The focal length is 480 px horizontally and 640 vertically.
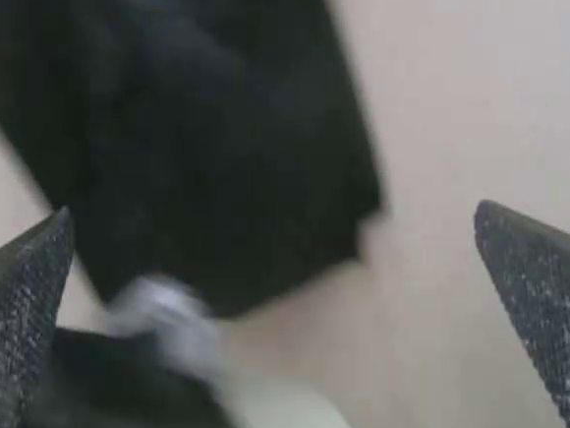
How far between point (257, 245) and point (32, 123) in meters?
0.219

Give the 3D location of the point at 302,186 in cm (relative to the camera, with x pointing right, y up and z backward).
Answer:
(1.4, 1.8, -42.3)

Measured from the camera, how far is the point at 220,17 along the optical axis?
14.46 inches

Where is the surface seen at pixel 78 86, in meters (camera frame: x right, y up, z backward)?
(-0.176, 0.082, -0.388)

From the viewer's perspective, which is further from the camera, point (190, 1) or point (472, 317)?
point (472, 317)

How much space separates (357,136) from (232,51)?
0.405 feet

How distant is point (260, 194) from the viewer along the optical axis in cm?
42.1

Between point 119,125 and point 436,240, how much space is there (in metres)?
0.312

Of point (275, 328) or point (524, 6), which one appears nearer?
point (524, 6)

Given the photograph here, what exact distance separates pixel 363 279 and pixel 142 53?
29.0 cm

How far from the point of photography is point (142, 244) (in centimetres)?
45.9

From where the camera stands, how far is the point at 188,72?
378 mm

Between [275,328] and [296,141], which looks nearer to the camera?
[296,141]

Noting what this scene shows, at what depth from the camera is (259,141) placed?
402 millimetres

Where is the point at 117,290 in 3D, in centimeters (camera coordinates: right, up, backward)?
(-17.9, -6.1, -49.2)

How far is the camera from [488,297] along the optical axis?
51.2 centimetres

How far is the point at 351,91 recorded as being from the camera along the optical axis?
0.410m

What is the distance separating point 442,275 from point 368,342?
11.4cm

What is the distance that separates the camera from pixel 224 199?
420 mm

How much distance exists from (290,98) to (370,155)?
0.090 m

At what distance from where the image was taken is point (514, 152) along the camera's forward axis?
0.426 meters
